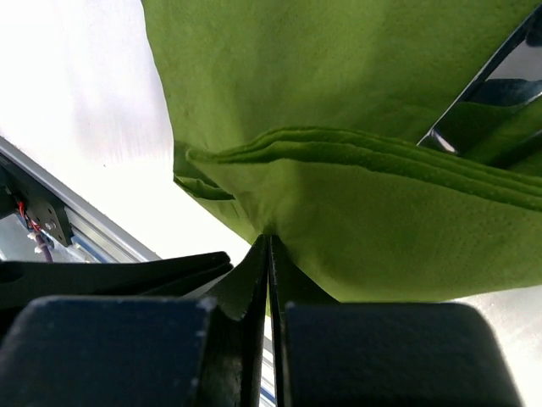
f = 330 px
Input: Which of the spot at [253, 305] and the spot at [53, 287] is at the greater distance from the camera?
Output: The spot at [53, 287]
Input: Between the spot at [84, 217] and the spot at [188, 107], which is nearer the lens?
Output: The spot at [188, 107]
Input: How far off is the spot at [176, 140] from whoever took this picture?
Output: About 16.6 cm
